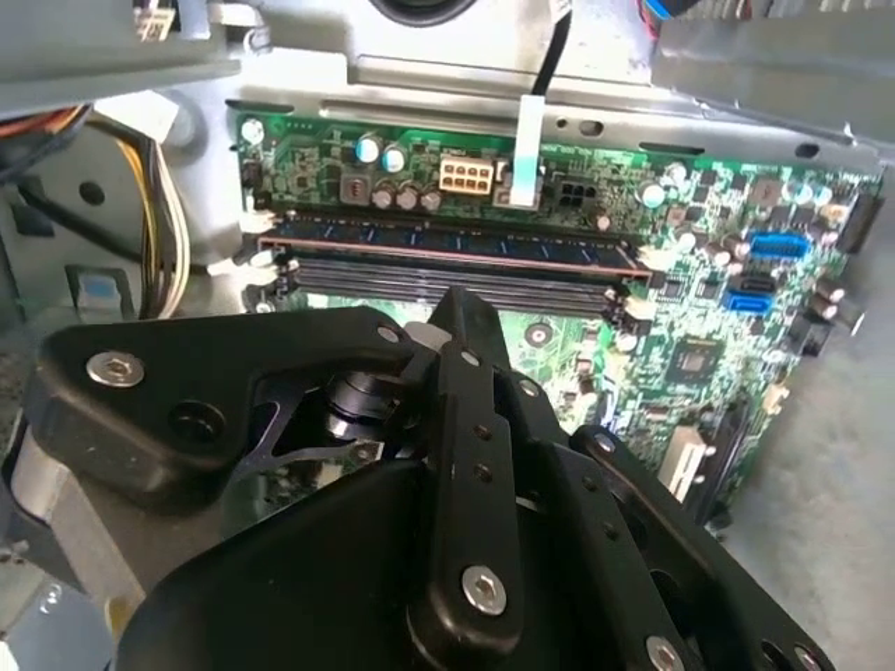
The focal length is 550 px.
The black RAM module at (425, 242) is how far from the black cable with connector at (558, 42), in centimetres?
Approximately 8.1 cm
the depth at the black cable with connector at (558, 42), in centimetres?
Approximately 18.6 cm
